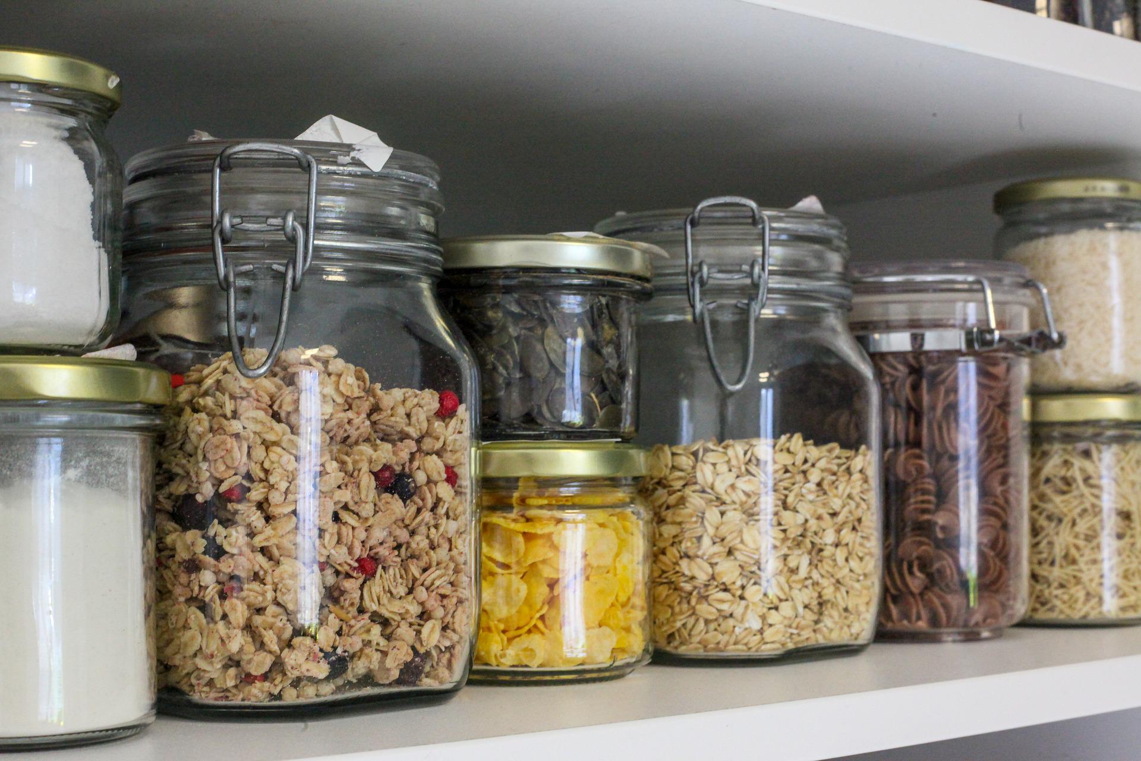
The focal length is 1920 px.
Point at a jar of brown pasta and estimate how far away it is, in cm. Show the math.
Pixel: (952, 439)
Opposite edges: (948, 261), (955, 638)
Size in pixels = sqrt((955 - 948)^2 + (638 - 261)^2) = 377 px
True size: about 17.2 cm
Depth = focal length * true size / size in pixels = 1920 * 17.2 / 377 = 87.6 cm
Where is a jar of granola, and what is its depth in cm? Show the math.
Pixel: (303, 428)
Opposite edges: (271, 145), (331, 706)
Size in pixels = sqrt((331 - 271)^2 + (706 - 145)^2) = 564 px
True size: about 19.8 cm
Depth = focal length * true size / size in pixels = 1920 * 19.8 / 564 = 67.4 cm
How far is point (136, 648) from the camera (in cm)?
63.5
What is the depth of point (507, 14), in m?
0.730
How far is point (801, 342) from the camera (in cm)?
82.0
